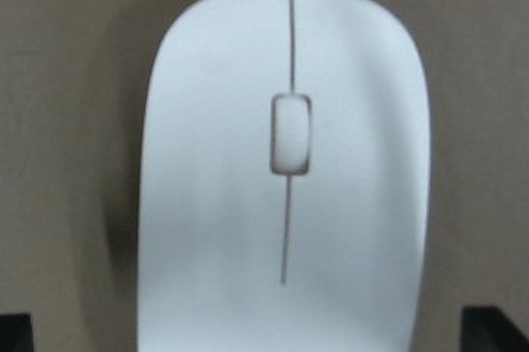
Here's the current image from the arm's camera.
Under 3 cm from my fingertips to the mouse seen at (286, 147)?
no
